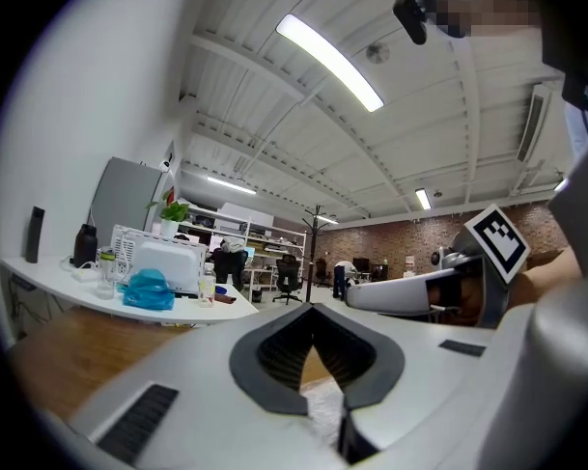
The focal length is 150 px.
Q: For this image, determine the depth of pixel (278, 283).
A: About 2.79 m
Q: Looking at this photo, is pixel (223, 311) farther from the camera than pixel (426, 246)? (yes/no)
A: No
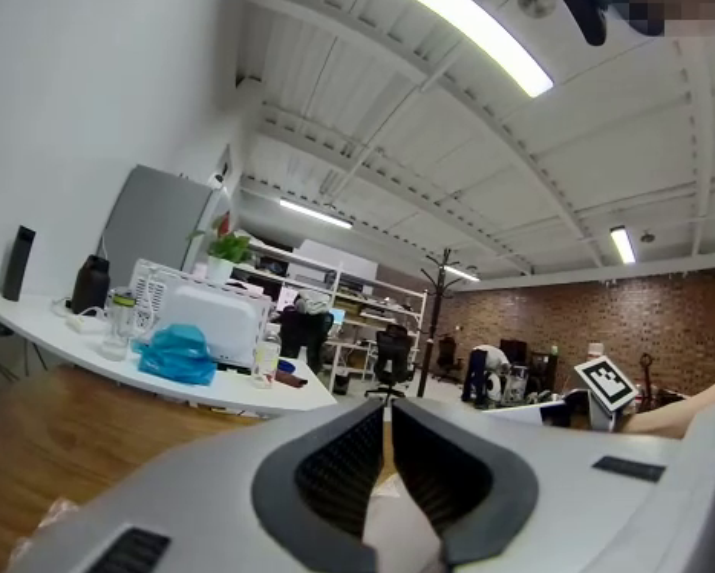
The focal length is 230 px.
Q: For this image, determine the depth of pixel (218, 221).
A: About 1.16 m
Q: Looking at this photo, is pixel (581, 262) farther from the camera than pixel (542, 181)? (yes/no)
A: Yes
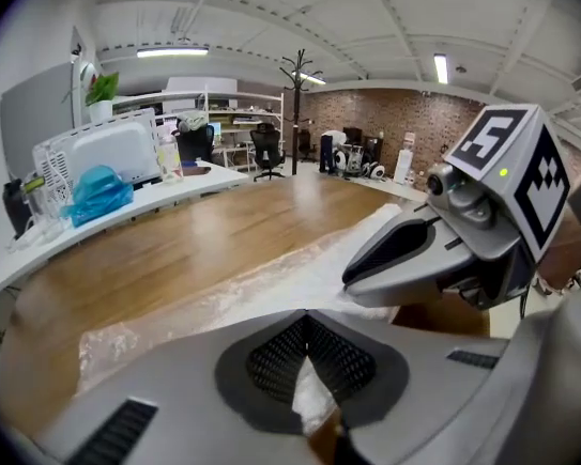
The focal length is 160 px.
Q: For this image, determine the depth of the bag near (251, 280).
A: About 0.18 m
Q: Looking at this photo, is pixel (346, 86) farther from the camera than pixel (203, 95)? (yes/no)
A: Yes
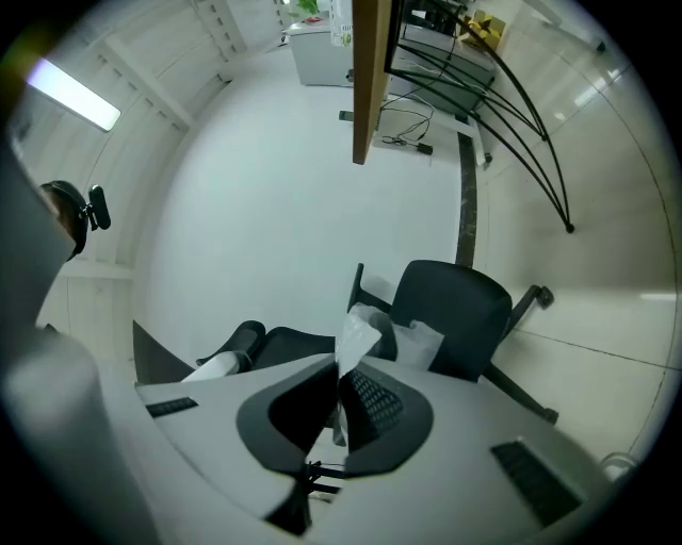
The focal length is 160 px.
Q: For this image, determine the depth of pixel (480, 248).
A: About 0.71 m
